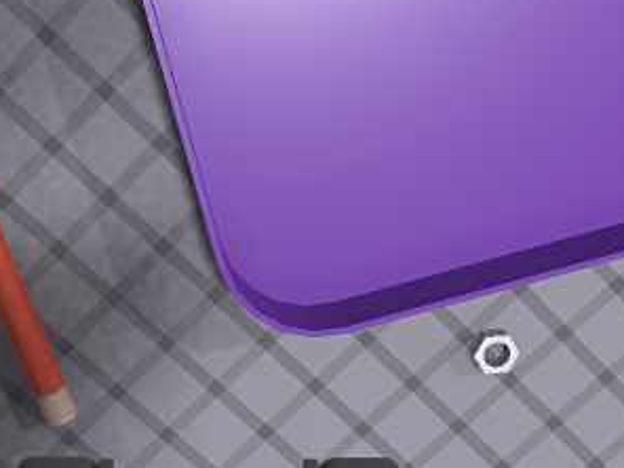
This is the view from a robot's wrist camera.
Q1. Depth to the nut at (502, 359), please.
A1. 15.4 inches

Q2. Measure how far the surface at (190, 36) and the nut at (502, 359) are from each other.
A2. 5.7 inches

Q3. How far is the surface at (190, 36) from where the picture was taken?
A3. 13.7 inches

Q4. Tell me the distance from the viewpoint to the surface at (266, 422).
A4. 15.3 inches

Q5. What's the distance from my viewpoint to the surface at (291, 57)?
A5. 13.9 inches

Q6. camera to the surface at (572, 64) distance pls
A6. 14.4 inches

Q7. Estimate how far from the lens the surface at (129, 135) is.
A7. 14.1 inches

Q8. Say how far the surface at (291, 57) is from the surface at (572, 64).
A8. 3.3 inches

